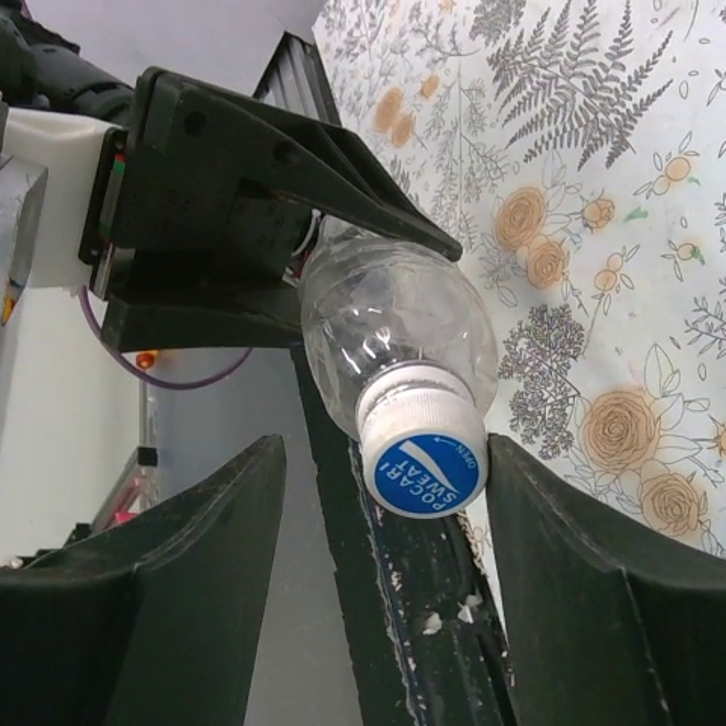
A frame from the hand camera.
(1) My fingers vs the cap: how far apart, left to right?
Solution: 8 mm to the right
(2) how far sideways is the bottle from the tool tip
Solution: 4 mm to the right
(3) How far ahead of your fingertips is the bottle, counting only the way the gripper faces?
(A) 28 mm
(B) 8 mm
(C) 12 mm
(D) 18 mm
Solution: A
